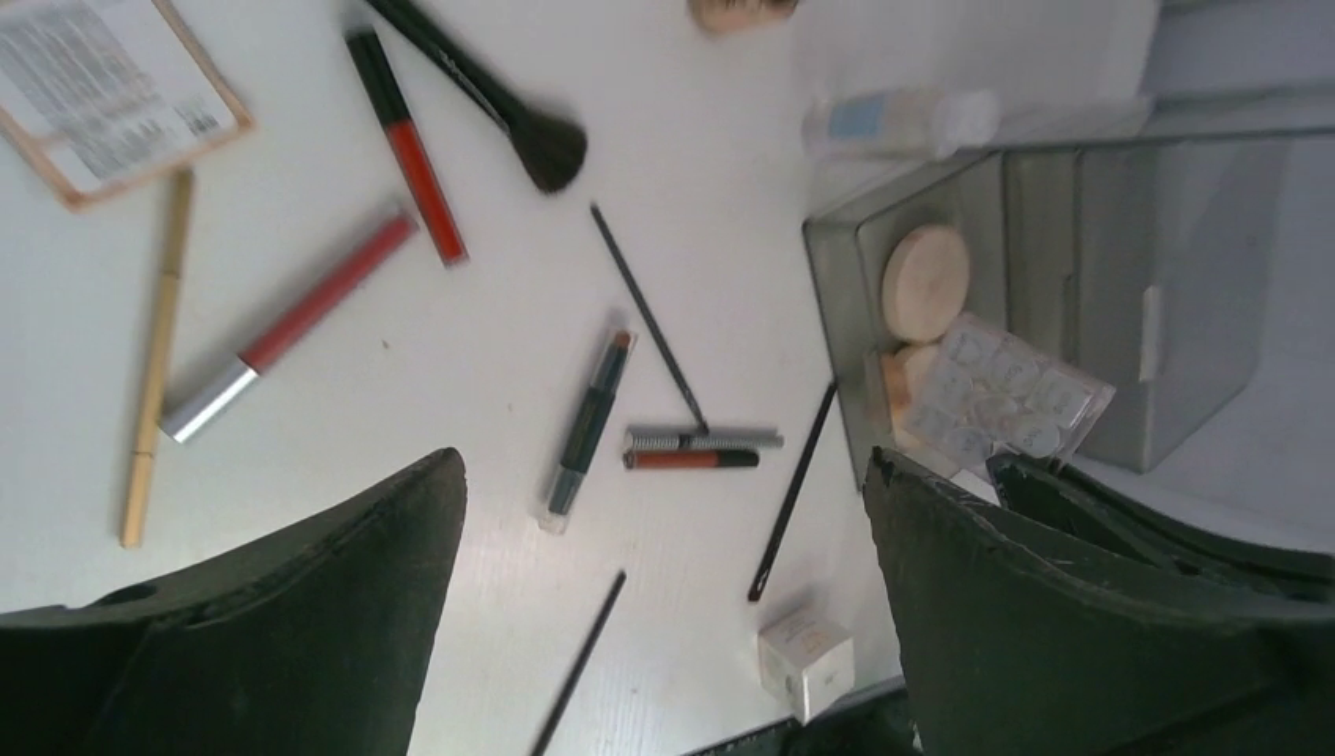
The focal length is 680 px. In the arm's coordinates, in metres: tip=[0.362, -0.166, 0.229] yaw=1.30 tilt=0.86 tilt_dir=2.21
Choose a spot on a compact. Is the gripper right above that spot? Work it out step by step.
Compact: pixel (110, 95)
Going straight down, the gripper lands at: (401, 329)
Gap right in the image ~ -0.094 m
Gap up in the image ~ 0.094 m
Image right, in the arm's axes = (cos(yaw), sin(yaw)) = (cos(1.30), sin(1.30)) = (0.267, 0.964)
Image up, in the arm's axes = (-sin(yaw), cos(yaw)) = (-0.964, 0.267)
Move = gap right * image right + gap up * image up = -0.094 * (0.267, 0.964) + 0.094 * (-0.964, 0.267) = (-0.116, -0.066) m
Goal = tip + move = (0.362, -0.166) + (-0.116, -0.066) = (0.246, -0.232) m
Length of the move = sqrt((-0.116)**2 + (-0.066)**2) = 0.133 m
Lined up (within 0.02 m)? 0.133 >= 0.02, so no
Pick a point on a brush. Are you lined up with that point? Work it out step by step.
Brush: pixel (488, 103)
Going straight down, the gripper lands at: (401, 329)
Gap right in the image ~ 0.044 m
Gap up in the image ~ 0.104 m
Image right, in the arm's axes = (cos(yaw), sin(yaw)) = (cos(1.30), sin(1.30)) = (0.267, 0.964)
Image up, in the arm's axes = (-sin(yaw), cos(yaw)) = (-0.964, 0.267)
Move = gap right * image right + gap up * image up = 0.044 * (0.267, 0.964) + 0.104 * (-0.964, 0.267) = (-0.089, 0.070) m
Goal = tip + move = (0.362, -0.166) + (-0.089, 0.070) = (0.273, -0.096) m
Length of the move = sqrt((-0.089)**2 + 0.070**2) = 0.113 m
Lined up (within 0.02 m)? 0.113 >= 0.02, so no
